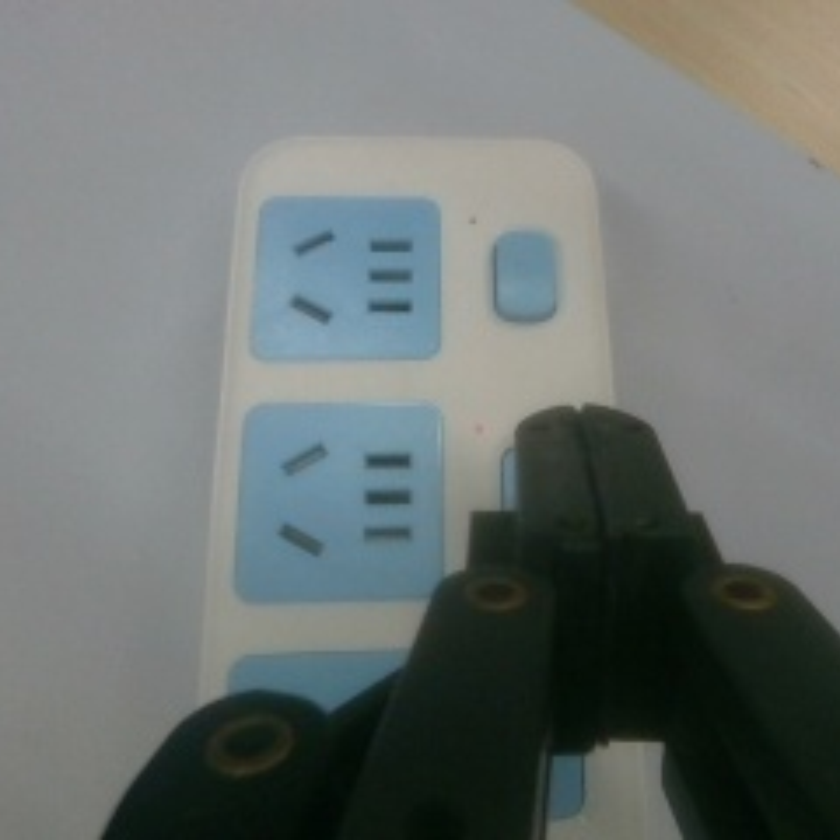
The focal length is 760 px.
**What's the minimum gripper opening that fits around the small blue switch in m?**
0.012m

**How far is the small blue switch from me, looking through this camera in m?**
0.146m

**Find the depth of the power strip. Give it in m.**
0.142m

